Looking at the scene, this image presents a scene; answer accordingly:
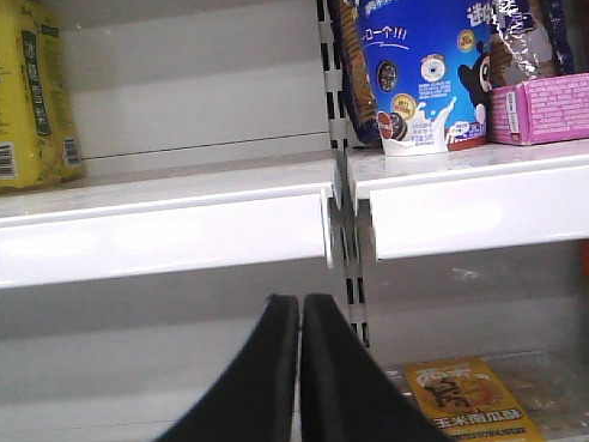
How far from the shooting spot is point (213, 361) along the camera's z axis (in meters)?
0.663

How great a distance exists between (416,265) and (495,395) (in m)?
0.167

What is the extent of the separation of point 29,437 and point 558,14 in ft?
2.304

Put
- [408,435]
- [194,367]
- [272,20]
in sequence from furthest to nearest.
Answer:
[194,367]
[272,20]
[408,435]

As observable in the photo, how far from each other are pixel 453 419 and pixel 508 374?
9.6cm

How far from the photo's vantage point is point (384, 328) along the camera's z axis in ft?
2.088

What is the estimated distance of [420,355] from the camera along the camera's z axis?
637mm

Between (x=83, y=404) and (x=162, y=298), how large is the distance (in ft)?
0.512

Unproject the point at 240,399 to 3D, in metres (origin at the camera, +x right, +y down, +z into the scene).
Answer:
(-0.007, 0.023, 0.080)

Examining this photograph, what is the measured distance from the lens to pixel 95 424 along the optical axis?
690 millimetres

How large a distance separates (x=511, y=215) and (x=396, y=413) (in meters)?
0.175

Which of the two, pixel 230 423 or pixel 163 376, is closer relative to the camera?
pixel 230 423

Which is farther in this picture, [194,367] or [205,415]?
[194,367]

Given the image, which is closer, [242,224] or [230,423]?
[230,423]

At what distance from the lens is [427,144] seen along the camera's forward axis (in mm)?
363

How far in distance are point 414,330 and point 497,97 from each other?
0.335 meters

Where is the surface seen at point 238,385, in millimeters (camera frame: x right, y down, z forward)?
(-8, 23, 84)

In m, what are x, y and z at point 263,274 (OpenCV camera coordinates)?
(-0.032, 0.058, 0.638)

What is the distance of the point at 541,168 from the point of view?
0.235m

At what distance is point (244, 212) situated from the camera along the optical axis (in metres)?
0.270

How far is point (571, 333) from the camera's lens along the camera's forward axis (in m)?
0.613

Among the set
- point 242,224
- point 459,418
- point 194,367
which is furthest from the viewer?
point 194,367

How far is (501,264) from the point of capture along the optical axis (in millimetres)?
609
